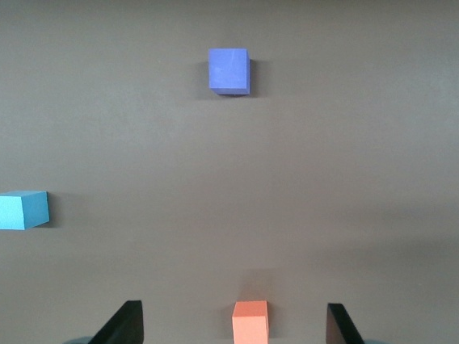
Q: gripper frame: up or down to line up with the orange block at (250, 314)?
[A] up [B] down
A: B
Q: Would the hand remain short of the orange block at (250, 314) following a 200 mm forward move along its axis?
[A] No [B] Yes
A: B
